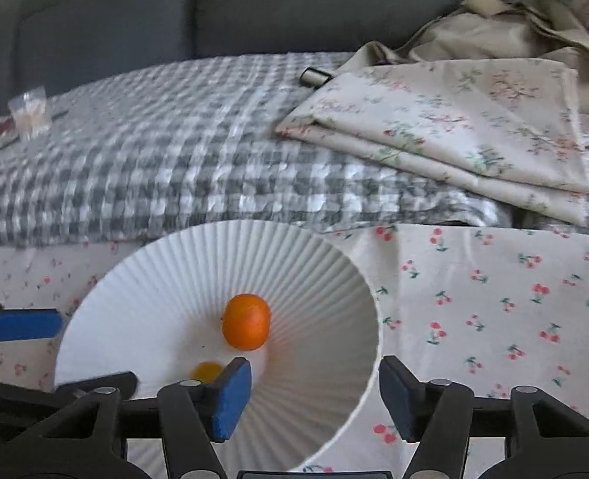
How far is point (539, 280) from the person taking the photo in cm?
25.0

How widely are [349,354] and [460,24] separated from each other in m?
0.550

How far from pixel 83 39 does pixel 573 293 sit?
1062 millimetres

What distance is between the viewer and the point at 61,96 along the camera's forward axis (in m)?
0.774

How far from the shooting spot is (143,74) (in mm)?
717

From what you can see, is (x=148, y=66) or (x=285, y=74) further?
(x=148, y=66)

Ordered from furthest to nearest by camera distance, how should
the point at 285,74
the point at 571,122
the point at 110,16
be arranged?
the point at 110,16
the point at 285,74
the point at 571,122

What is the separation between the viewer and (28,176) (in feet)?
1.351

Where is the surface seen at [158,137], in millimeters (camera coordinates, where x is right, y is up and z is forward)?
(-152, 115, 410)

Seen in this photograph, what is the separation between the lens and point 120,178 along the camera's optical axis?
1.238ft

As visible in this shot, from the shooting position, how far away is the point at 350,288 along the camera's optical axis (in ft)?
0.797

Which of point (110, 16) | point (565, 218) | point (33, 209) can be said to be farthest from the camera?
point (110, 16)

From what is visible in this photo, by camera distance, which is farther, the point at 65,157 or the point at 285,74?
the point at 285,74

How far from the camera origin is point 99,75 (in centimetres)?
80.3

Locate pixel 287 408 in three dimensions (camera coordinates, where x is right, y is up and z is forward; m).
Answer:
(-0.005, -0.093, 0.204)

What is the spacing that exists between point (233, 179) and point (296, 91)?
223 millimetres

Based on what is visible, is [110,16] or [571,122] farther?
[110,16]

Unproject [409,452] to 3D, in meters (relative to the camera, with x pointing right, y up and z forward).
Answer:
(0.063, -0.117, 0.188)

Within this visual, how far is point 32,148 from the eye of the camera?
1.551 feet

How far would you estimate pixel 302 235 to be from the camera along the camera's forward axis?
0.286m

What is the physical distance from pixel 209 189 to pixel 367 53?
39.8cm

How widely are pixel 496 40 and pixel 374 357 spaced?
0.475 meters

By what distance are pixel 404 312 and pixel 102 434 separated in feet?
0.760
